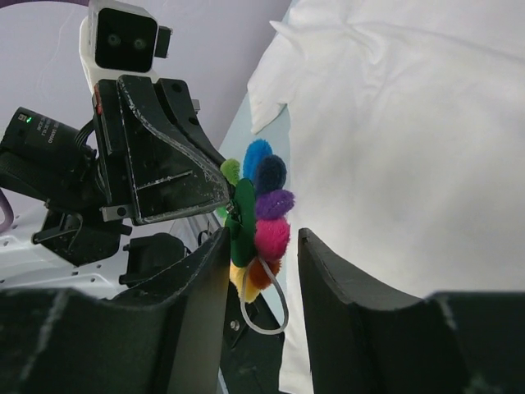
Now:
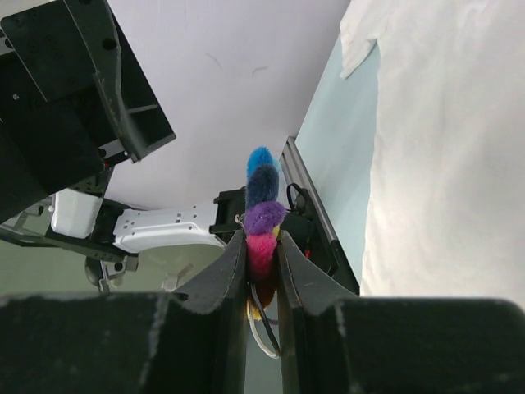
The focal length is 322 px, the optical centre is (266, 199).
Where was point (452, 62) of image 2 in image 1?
[355, 131]
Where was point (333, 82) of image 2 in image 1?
[242, 136]
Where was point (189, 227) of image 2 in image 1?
[92, 280]
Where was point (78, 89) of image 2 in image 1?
moved
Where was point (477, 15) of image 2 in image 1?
[372, 99]
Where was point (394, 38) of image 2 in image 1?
[303, 105]
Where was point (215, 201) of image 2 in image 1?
[125, 248]
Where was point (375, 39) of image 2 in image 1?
[284, 104]
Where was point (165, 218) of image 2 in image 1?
[57, 270]
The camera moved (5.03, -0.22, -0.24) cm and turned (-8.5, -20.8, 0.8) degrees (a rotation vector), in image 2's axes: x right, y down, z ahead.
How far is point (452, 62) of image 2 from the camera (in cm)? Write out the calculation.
Same point in image 1: (355, 131)
Lens distortion: small
Corrected for the turn = (355, 131) rotated by (8.5, 20.8, -0.8) degrees = (510, 56)
Disparity in x = 510 − 452 = 58 px
Pixels from centre = 510 − 266 = 244 px
Depth = (focal length × move right − pixels from centre × move ahead) / disparity = (322 × 5.03 − 244 × (-0.24)) / 58 = (1619.66 − (-58.56)) / 58 = 1678.22 / 58 = 28.9 cm
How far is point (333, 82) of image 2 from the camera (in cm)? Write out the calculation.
Same point in image 1: (242, 136)
Lens distortion: small
Corrected for the turn = (242, 136) rotated by (8.5, 20.8, -0.8) degrees = (362, 80)
Disparity in x = 362 − 333 = 29 px
Pixels from centre = 362 − 266 = 96 px
Depth = (focal length × move right − pixels from centre × move ahead) / disparity = (322 × 5.03 − 96 × (-0.24)) / 29 = (1619.66 − (-23.04)) / 29 = 1642.7 / 29 = 56.6 cm
